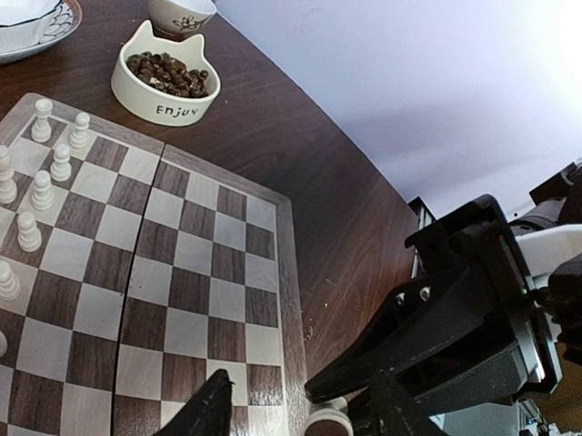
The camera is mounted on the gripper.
Weighing pixel (219, 317) against pixel (255, 174) for camera distance, the nearer is pixel (219, 317).
The photo places pixel (168, 17) at a depth of 350 millimeters.
The camera is separated from pixel (100, 14) by 315 millimeters.
